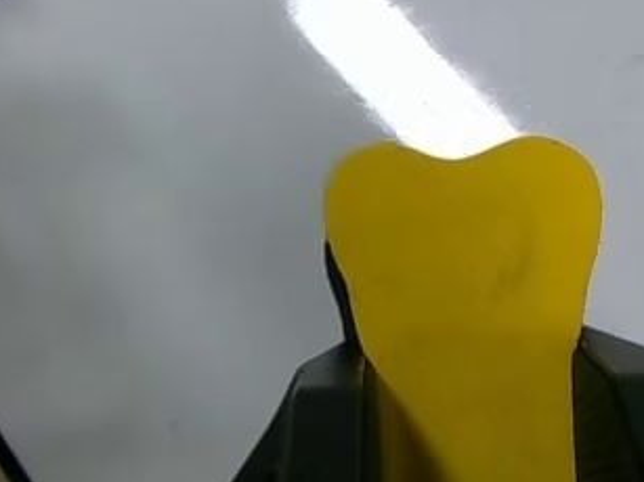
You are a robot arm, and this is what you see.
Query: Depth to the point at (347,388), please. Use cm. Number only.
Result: 8.4
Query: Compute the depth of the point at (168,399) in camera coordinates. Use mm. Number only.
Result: 186
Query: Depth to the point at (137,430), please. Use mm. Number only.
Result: 187
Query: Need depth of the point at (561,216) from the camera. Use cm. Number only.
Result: 9.5
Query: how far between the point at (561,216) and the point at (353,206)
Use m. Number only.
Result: 0.024
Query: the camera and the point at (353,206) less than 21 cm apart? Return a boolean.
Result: true
